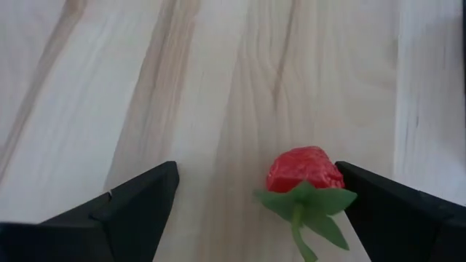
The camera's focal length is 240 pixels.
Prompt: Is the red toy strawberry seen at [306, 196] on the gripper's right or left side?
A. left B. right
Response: B

